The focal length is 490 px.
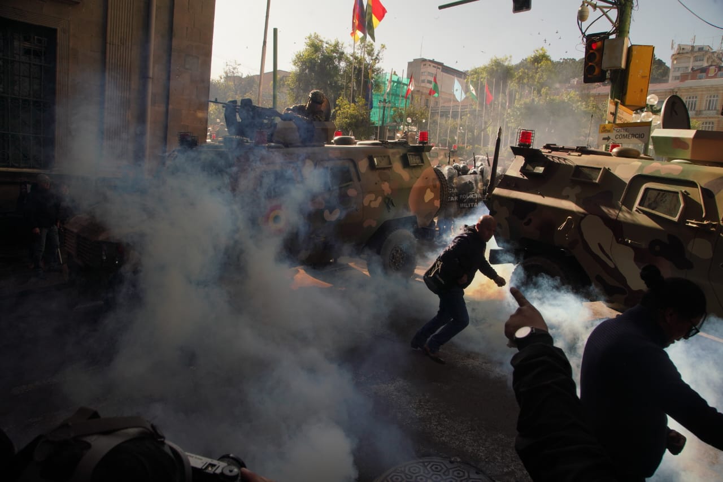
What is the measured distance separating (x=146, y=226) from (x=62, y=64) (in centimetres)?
634

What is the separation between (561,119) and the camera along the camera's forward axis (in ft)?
148

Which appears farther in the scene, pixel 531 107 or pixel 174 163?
pixel 531 107

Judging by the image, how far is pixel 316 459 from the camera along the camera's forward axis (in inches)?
129

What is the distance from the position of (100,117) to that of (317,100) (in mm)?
5306

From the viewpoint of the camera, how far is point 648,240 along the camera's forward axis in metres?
4.91

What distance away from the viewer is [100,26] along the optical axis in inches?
395

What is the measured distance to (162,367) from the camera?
4.63m

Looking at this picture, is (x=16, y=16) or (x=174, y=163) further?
(x=16, y=16)

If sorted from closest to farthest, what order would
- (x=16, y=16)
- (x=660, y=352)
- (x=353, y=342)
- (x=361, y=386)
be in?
(x=660, y=352) → (x=361, y=386) → (x=353, y=342) → (x=16, y=16)

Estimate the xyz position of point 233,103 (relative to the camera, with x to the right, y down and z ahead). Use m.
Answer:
(-2.01, -2.17, 7.66)

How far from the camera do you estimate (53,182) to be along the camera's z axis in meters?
8.39

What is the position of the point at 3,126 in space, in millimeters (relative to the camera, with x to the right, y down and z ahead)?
(-6640, -2117, 9031)

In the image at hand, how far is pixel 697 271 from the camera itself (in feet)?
14.8

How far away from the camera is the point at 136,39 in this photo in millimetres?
10594

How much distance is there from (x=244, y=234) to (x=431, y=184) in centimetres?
382

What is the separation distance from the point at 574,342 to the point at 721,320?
1488mm

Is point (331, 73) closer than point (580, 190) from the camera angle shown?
No

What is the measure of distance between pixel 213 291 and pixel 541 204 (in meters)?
4.13

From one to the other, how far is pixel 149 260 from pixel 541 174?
4.84m

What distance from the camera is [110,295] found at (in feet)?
17.8

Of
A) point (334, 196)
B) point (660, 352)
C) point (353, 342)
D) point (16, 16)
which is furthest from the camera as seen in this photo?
point (16, 16)

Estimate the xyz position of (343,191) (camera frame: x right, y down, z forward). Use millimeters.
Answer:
(-272, -737, 7215)
